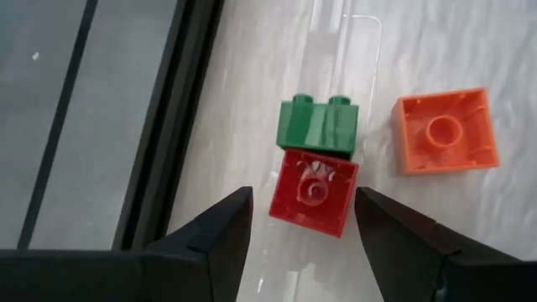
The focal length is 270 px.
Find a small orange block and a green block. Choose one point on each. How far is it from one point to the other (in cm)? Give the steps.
Small orange block: at (442, 127), depth ≈ 11.4 cm
Green block: at (315, 125), depth ≈ 11.7 cm
Difference in the image plane ≈ 5.4 cm
Depth difference = 11.7 - 11.4 = 0.3 cm
Total distance = √(difference in the image plane² + depth difference²) = √(5.4² + 0.3²) = 5.4 cm
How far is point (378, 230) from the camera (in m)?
0.084
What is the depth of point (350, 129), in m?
0.113
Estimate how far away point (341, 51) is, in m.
0.154
